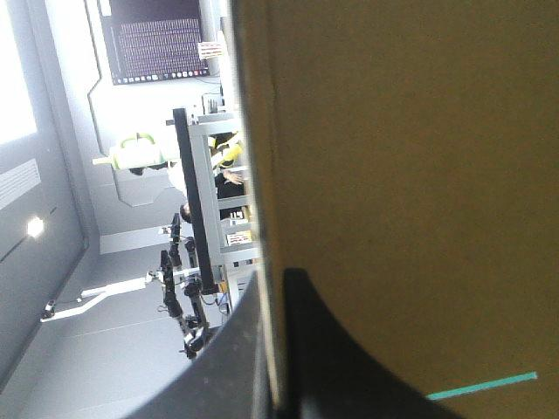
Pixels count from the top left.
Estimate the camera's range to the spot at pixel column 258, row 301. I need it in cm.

9.5

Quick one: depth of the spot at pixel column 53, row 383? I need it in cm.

361.2

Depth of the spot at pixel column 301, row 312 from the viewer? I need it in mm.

91

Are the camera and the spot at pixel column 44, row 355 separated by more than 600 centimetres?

no

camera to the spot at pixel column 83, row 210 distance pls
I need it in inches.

207.3

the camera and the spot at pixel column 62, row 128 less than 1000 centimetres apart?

yes

